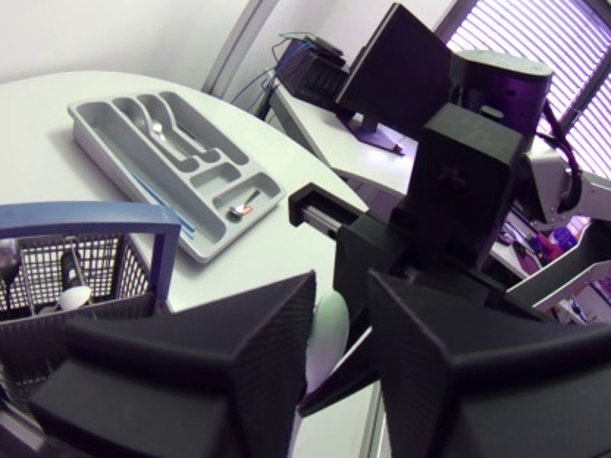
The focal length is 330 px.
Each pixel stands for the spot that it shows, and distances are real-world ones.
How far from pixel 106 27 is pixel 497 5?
7.451 feet

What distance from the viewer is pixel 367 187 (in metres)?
1.140

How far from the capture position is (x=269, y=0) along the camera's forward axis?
0.744 m

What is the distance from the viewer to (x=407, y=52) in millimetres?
1123

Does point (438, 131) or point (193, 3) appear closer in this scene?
point (438, 131)

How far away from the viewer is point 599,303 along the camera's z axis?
1.598m

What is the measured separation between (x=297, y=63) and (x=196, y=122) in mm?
766

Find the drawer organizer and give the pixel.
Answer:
(137, 178)

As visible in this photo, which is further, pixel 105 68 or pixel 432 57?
pixel 432 57

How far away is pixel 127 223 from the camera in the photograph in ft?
0.552

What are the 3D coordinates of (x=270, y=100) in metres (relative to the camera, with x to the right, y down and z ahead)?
(-0.168, -0.584, 1.443)

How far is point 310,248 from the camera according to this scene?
615 millimetres

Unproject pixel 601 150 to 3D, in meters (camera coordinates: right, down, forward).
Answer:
(2.049, -0.499, 1.590)

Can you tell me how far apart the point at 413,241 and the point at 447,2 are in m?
2.229

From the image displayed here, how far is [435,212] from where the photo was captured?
0.483 feet

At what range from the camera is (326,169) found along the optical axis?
0.925 m

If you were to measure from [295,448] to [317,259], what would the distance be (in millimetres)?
347

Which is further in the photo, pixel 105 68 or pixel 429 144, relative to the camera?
pixel 105 68
